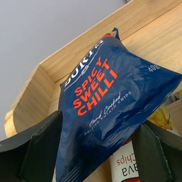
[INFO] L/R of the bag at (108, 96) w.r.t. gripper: right
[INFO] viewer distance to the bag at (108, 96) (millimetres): 136
